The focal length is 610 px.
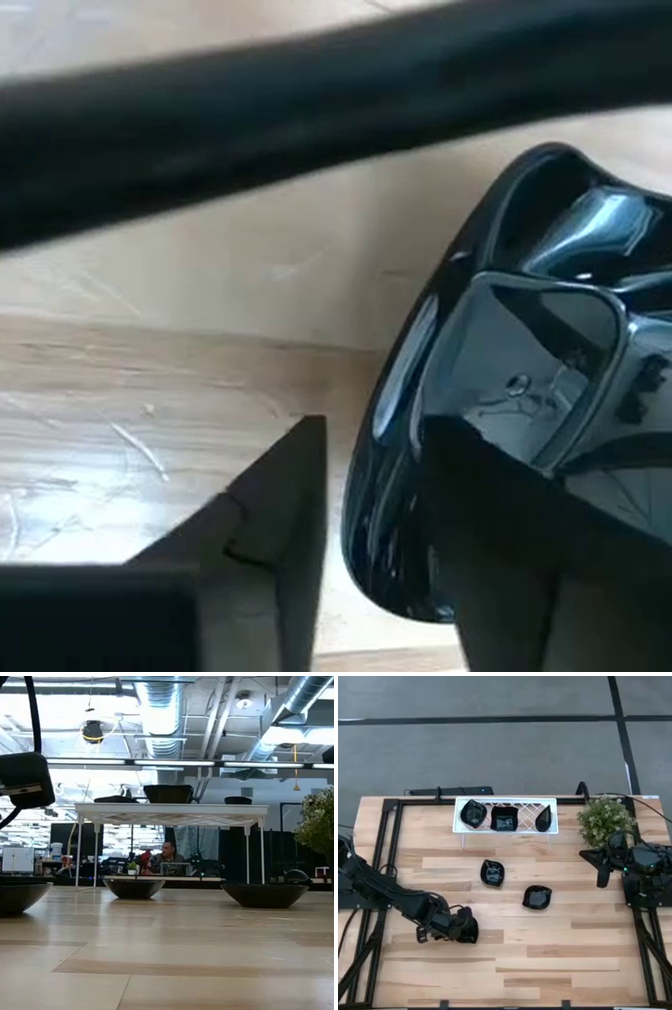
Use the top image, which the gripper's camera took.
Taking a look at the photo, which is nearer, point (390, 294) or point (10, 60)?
point (10, 60)

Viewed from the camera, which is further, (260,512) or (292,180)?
(292,180)

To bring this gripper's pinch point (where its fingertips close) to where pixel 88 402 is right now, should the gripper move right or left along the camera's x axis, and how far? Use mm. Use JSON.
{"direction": "left", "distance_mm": 50}

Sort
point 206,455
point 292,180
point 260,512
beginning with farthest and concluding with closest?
point 206,455, point 292,180, point 260,512

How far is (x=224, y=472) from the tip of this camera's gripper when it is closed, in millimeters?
31

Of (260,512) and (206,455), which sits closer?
(260,512)

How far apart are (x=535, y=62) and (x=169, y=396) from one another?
0.079 m

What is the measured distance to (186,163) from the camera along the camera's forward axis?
0.085 meters

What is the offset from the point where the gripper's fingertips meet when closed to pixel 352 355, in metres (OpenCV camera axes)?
(-0.005, -0.017, 0.001)

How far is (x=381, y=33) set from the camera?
0.277 ft

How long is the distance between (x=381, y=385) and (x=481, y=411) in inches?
0.70

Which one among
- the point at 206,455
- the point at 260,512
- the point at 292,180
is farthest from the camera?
the point at 206,455

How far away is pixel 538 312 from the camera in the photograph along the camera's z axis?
95 mm

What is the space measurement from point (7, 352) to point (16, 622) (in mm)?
68

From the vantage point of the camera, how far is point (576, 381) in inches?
3.98

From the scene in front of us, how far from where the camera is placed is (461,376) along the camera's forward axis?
9.6 cm

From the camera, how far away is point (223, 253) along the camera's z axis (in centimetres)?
9.4

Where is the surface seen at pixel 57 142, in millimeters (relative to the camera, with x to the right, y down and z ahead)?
(-37, -26, 79)

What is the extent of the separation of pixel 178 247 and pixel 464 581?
6.4 centimetres

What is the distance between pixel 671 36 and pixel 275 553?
3.75 inches

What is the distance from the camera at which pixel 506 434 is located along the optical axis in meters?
0.103

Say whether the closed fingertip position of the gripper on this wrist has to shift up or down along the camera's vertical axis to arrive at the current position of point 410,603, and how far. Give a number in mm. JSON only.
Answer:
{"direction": "down", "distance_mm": 30}

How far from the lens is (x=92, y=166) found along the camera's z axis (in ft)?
0.267

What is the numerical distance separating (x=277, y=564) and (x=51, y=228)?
57 millimetres

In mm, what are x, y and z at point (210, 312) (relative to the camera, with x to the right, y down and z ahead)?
(-21, -4, 98)

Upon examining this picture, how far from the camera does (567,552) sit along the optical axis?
6.0cm

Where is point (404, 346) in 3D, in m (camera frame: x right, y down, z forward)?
(0.010, 0.002, 0.093)
